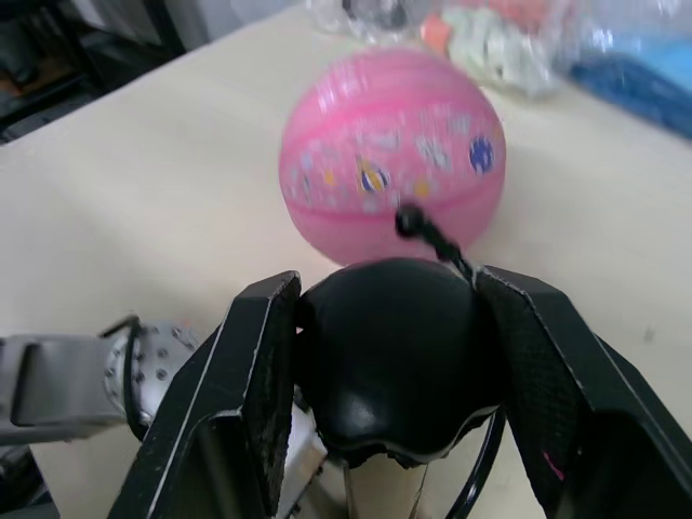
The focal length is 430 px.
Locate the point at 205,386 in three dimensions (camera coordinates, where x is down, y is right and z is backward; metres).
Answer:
(0.019, -0.020, -0.060)

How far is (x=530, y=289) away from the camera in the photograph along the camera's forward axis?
75mm

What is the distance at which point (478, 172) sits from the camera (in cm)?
29.2

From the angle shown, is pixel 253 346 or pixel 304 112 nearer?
pixel 253 346

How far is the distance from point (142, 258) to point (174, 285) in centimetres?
6.1

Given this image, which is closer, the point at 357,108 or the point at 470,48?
the point at 357,108

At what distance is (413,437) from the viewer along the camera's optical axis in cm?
7.0

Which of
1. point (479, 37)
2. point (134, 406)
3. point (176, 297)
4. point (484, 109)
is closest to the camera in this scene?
point (134, 406)

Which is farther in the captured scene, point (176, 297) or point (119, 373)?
point (176, 297)

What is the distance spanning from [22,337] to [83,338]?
0.102 feet

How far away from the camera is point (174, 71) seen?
73.6cm

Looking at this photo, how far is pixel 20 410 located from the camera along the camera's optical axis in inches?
8.80

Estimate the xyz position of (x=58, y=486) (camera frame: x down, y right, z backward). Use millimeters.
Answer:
(164, -204, -296)

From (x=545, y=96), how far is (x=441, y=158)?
33.1 cm

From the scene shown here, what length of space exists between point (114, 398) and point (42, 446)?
128 millimetres

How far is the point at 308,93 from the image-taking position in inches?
12.67

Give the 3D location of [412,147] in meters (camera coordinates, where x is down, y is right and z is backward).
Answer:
(-0.071, 0.044, -0.274)

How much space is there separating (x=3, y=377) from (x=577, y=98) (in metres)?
0.61

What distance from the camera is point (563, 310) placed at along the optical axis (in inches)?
2.69

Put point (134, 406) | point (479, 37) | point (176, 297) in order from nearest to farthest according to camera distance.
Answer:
point (134, 406), point (176, 297), point (479, 37)

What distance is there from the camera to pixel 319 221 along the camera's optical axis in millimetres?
309

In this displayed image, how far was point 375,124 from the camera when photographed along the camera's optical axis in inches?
10.88
